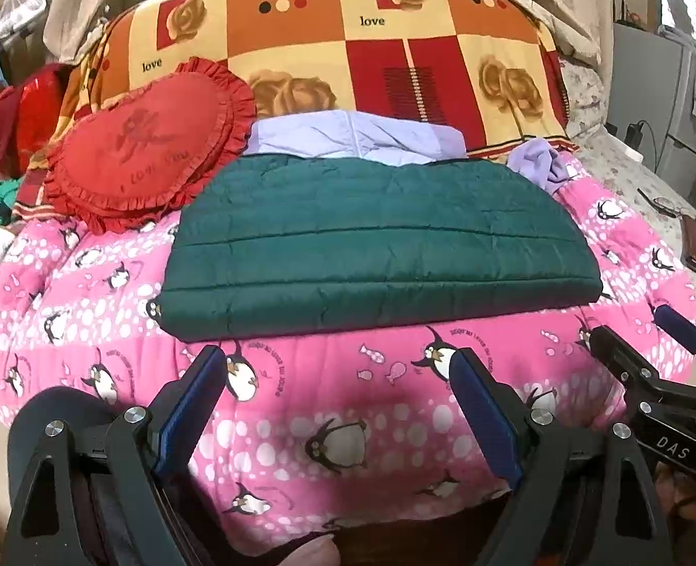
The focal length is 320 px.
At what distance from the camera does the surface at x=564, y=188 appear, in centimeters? I'd say 51.3 cm.
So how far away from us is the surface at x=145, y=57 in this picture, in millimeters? I'd estimate 493 mm.
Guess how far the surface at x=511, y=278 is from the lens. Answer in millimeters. Roughly 252 mm.
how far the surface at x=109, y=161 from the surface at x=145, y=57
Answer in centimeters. I'd say 34.1 cm.
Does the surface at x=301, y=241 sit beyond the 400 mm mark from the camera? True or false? false
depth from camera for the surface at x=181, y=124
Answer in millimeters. 464 mm.
